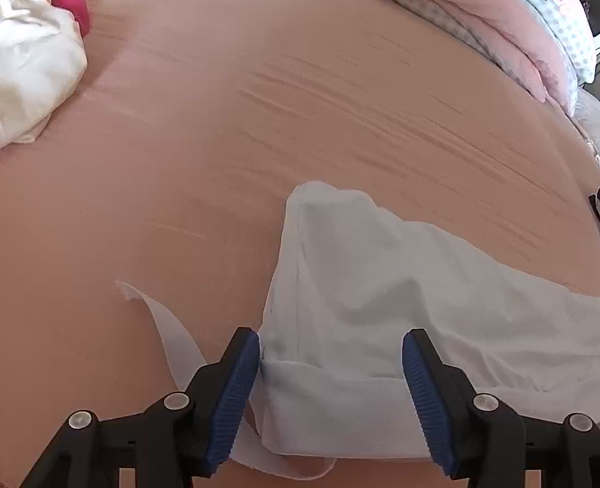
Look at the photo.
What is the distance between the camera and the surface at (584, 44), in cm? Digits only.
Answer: 52.4
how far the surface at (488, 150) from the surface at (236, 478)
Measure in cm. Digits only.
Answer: 39.6
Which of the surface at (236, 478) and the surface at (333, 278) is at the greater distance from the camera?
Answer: surface at (333, 278)
